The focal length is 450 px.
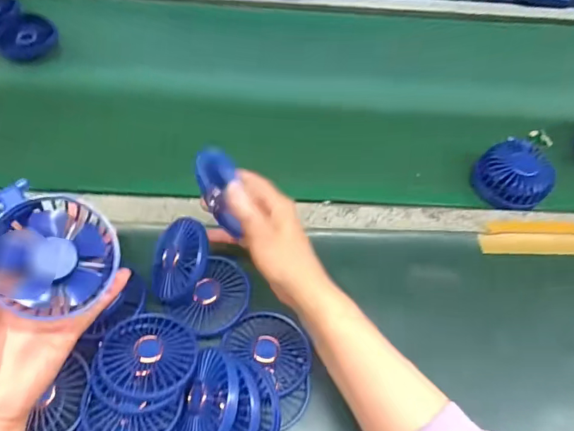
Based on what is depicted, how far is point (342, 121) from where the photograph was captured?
789 millimetres

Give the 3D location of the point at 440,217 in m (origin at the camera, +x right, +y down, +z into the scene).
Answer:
(0.185, 0.003, 0.558)

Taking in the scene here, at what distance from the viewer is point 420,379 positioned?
0.366m

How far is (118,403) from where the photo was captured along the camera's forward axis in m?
0.378

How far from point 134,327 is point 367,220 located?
0.959ft

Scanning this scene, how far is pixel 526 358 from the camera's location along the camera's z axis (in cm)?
50.6

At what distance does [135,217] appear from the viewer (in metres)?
0.513

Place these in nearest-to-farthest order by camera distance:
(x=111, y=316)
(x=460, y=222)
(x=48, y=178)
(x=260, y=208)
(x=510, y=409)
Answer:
(x=260, y=208), (x=111, y=316), (x=510, y=409), (x=460, y=222), (x=48, y=178)

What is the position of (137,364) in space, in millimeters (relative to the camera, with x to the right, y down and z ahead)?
(-134, 133, 391)

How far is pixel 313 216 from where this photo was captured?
53.9 centimetres

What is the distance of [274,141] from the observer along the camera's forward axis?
805mm

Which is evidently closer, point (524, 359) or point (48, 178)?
point (524, 359)

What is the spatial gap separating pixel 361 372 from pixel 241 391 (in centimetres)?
10.1

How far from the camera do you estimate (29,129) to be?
63.3 centimetres

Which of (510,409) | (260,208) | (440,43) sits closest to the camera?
(260,208)

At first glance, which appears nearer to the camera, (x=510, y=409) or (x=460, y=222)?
(x=510, y=409)

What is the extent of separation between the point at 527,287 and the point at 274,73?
50.4cm

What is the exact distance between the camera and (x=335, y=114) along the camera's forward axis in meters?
0.790

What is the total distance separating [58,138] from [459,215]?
583 millimetres

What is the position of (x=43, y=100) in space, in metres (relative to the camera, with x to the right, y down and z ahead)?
(-0.360, -0.170, 0.636)

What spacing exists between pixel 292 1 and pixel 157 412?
2.218ft

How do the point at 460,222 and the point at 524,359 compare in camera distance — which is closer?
the point at 524,359

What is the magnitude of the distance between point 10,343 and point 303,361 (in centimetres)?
26.1
